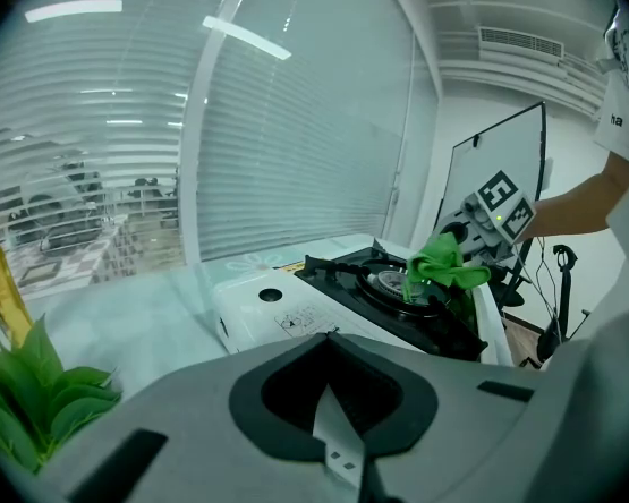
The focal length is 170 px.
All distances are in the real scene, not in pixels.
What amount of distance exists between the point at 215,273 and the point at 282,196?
0.961 ft

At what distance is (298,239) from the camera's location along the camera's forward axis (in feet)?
2.02

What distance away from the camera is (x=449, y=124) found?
1431 millimetres

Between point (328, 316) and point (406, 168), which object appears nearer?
point (328, 316)

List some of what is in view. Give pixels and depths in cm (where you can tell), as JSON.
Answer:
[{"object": "cloth", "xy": [440, 266]}, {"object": "stove", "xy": [264, 305], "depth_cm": 14.7}]

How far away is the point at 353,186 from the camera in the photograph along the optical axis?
0.73 metres

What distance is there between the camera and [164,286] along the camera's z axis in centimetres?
25.3

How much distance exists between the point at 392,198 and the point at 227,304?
1215mm

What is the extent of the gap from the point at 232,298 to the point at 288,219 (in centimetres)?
42.3

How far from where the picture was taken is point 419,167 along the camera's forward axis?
53.08 inches

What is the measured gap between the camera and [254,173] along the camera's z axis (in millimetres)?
410

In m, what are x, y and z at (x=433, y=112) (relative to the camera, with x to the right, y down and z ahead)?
(1.234, -1.460, 1.258)

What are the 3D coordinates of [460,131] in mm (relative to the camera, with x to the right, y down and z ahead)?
(1726, -1426, 1383)

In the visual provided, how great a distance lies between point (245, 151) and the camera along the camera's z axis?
14.47 inches

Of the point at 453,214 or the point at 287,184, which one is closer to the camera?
the point at 453,214

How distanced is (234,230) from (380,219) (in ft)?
3.02

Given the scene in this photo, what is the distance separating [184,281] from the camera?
0.914 ft

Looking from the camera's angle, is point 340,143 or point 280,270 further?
point 340,143
